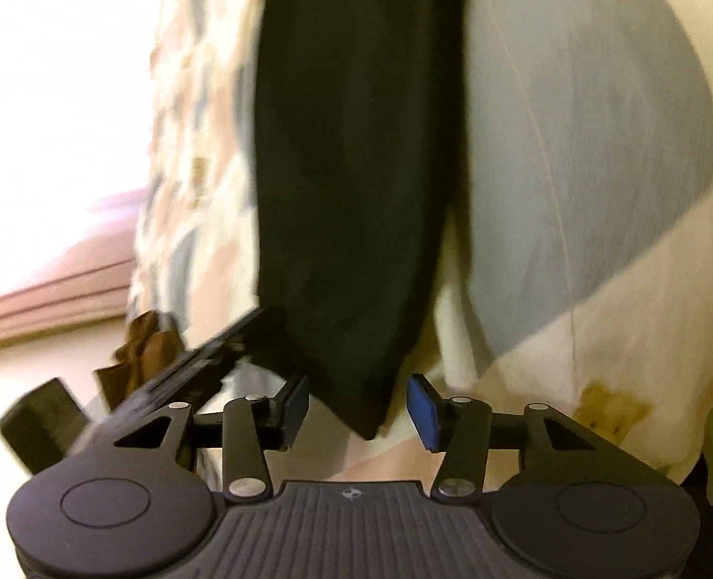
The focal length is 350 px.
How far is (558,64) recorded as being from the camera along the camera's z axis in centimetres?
9.4

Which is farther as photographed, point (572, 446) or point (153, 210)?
point (153, 210)

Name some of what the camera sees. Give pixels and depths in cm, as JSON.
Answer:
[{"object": "crumpled brown garment", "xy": [139, 348], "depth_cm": 42.8}, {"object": "quilt", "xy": [592, 174], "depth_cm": 9.8}]

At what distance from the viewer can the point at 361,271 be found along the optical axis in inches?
6.72

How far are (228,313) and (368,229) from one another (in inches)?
7.95

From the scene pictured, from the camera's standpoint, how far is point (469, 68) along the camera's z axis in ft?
0.407

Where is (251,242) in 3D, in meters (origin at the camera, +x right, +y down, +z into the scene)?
(-0.089, -0.040, 0.293)

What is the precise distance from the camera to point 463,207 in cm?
14.6

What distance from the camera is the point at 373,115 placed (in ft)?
0.492

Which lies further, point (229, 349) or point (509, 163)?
point (229, 349)

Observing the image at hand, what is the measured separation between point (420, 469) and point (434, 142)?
0.163m

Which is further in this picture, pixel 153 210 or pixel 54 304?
pixel 54 304

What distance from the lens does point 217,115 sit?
409 millimetres

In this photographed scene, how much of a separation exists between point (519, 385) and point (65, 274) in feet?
6.732

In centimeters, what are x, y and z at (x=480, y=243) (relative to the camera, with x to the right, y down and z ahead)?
(5.2, -1.9, 14.2)

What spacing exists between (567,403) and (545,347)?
25mm

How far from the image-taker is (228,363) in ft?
0.572

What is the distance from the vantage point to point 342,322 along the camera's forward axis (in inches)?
6.78
